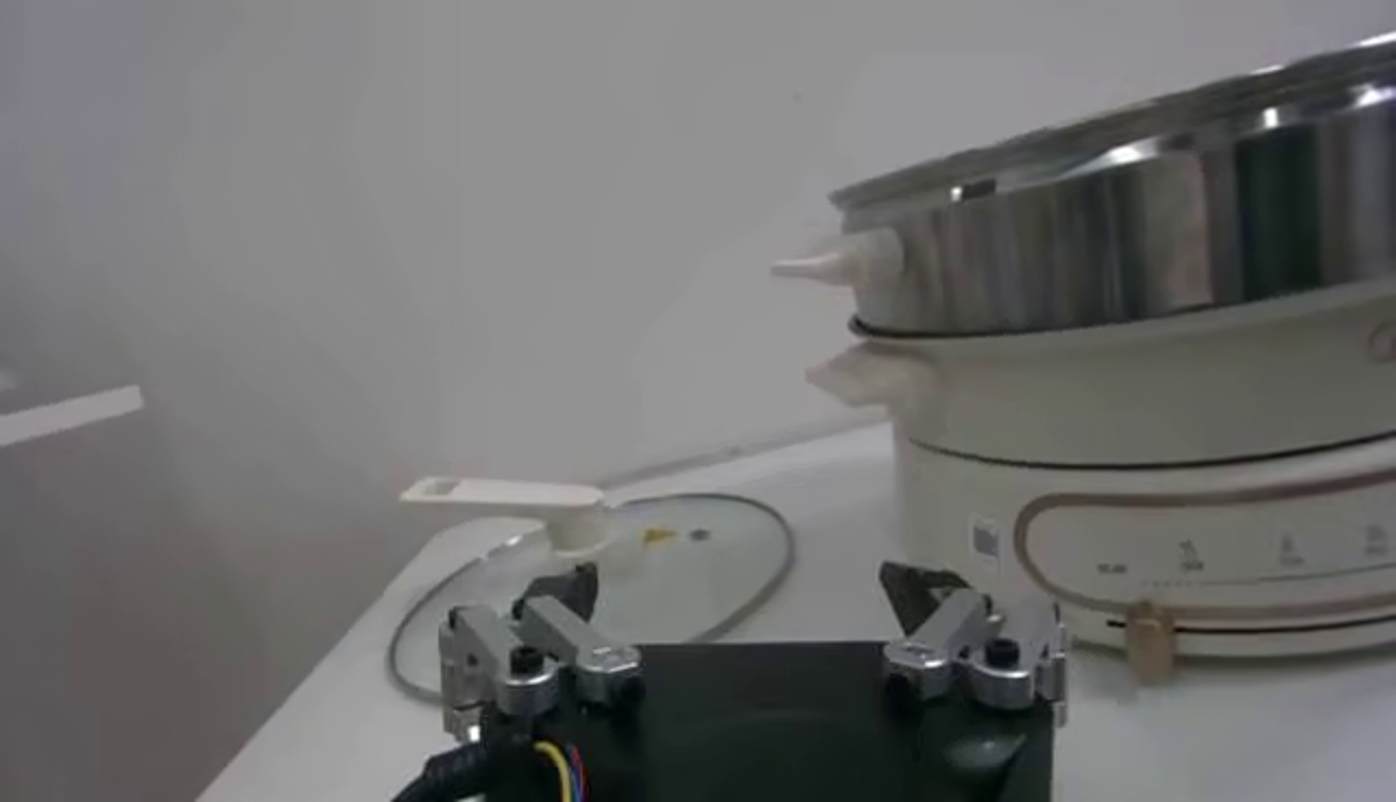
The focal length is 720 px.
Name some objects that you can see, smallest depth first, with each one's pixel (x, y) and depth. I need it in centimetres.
stainless steel steamer pot: [1277, 181], 22.8 cm
white electric cooker: [1133, 367], 25.8 cm
glass pot lid: [692, 567], 49.0 cm

